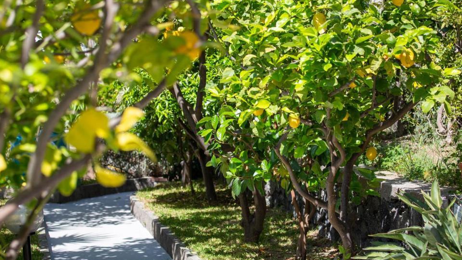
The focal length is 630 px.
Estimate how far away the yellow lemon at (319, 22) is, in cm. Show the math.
Edge pixels: (320, 12), (317, 31)
Real size ≈ 13.6 cm
Apparent size = √((320 - 317)² + (31 - 12)²) = 19 px
Distance = focal length × real size / apparent size = 630 × 13.6 / 19 = 450.9 cm
